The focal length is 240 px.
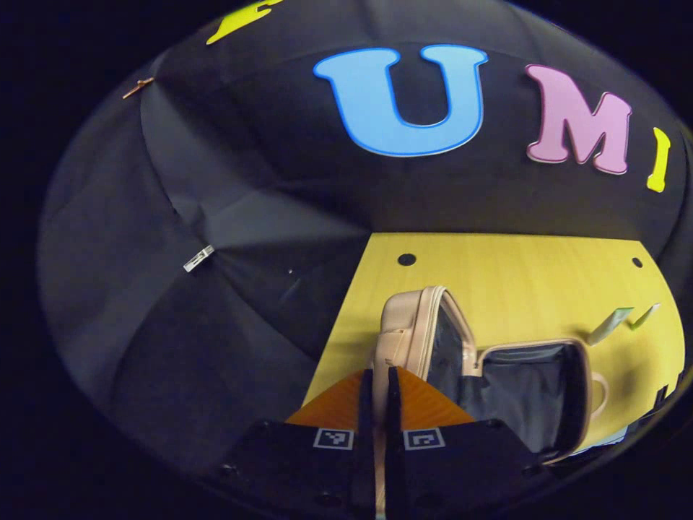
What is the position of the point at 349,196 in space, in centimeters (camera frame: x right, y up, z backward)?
(0.5, 19.2, -59.2)

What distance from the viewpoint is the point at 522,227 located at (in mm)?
514

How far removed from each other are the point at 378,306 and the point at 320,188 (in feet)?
1.22

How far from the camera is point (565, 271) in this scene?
0.41m

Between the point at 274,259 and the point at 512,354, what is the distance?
0.66m

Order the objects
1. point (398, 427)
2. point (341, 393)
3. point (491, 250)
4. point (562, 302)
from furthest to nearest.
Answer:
point (491, 250)
point (562, 302)
point (341, 393)
point (398, 427)

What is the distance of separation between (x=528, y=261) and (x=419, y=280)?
1.037 feet

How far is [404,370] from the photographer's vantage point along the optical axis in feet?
0.41

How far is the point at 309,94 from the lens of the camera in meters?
0.34

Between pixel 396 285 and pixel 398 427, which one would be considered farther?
pixel 396 285

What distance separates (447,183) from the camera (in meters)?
0.48

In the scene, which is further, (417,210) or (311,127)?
(417,210)

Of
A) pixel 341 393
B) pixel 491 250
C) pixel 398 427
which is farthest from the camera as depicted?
pixel 491 250

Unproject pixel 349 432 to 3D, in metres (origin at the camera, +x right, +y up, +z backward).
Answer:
(-0.002, -0.073, -0.064)

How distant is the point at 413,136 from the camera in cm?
39.8

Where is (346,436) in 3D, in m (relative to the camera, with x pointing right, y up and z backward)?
(-0.004, -0.073, -0.061)

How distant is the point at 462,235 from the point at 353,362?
0.51 metres

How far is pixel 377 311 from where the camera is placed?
525 millimetres

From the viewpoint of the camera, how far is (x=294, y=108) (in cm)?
37.5

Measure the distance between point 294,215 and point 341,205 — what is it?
13.9cm

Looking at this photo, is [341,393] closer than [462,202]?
Yes

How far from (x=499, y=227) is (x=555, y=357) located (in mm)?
433

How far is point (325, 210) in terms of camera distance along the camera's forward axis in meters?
0.66
